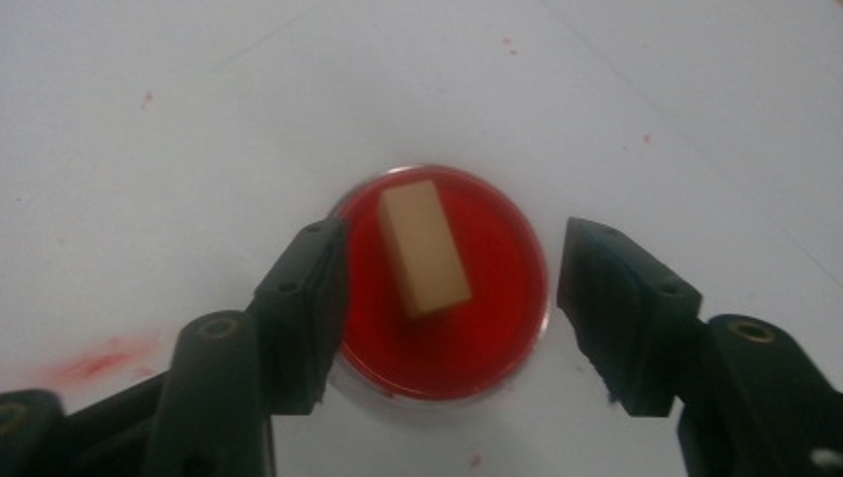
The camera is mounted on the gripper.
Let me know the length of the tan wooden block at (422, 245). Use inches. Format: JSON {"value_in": 1.4}
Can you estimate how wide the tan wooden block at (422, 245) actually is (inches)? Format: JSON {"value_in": 0.7}
